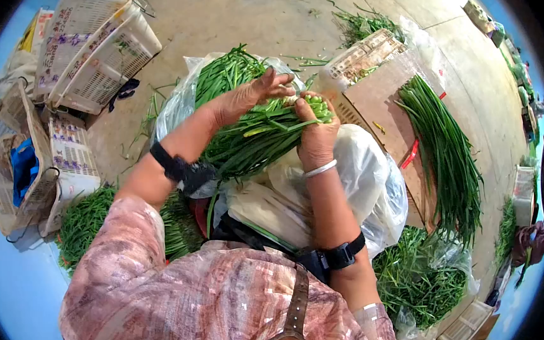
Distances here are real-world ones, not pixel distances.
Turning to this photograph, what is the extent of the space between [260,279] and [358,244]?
163mm

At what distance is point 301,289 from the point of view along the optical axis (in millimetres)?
197

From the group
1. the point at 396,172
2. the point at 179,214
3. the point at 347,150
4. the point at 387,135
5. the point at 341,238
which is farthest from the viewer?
the point at 179,214

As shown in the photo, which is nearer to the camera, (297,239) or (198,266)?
(198,266)

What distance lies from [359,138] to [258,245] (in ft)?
0.87

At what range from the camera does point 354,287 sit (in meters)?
0.23

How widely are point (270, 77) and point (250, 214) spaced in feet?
0.77

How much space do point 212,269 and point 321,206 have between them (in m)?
0.18

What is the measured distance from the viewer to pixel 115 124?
820mm

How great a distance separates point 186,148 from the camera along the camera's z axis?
27.1 centimetres

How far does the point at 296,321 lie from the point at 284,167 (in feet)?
0.92

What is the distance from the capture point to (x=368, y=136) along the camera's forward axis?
0.34 m

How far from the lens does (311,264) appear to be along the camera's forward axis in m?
0.27

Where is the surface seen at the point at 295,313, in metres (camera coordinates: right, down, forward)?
(0.026, 0.148, 0.160)

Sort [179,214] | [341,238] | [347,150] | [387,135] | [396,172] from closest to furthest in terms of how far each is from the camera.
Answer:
[341,238] → [347,150] → [396,172] → [387,135] → [179,214]

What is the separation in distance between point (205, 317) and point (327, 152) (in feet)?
0.88

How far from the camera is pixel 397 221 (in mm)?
334

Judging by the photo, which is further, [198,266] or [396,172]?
[396,172]

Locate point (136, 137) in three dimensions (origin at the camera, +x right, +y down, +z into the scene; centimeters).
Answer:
(-68.6, -17.5, 80.8)

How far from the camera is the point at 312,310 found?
0.560 ft

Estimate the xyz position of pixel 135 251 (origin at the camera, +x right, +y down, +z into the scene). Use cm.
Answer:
(-13.7, 8.1, 14.7)

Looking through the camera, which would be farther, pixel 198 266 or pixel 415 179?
pixel 415 179

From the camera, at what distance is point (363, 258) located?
253mm
